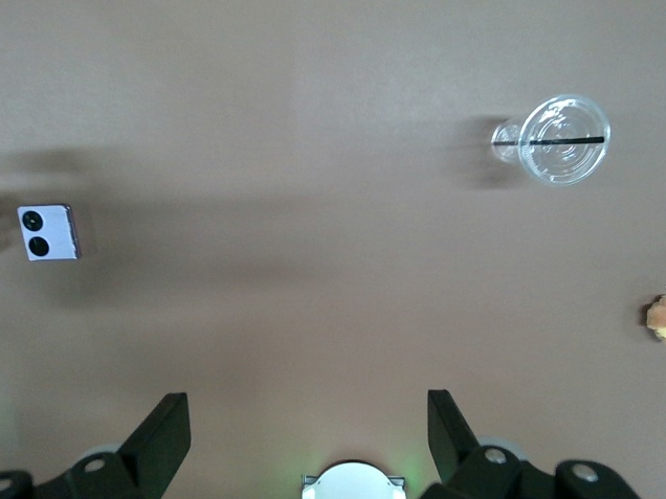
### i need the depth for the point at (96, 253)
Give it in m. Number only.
0.637

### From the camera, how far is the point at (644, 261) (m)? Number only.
0.606

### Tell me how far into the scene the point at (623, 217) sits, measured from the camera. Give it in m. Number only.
0.590

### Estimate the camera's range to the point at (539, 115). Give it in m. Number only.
0.431

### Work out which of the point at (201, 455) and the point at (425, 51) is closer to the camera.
point at (425, 51)

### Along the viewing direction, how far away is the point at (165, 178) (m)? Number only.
0.602

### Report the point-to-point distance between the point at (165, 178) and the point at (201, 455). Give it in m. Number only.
0.498

